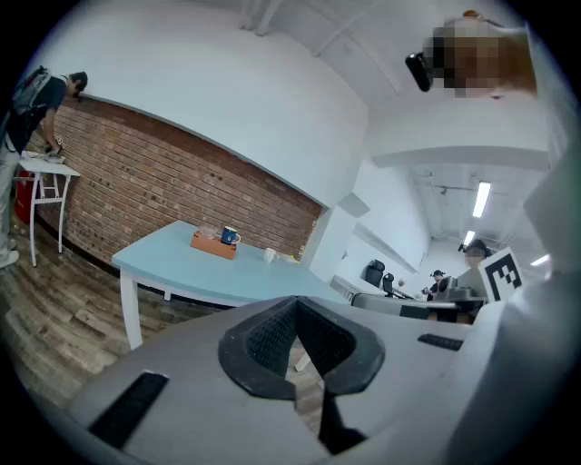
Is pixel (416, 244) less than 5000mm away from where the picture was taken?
yep
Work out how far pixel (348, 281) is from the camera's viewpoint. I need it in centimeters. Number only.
142.0
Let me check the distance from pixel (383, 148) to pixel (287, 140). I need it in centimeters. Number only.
104.3
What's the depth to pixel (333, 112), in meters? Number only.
1.194
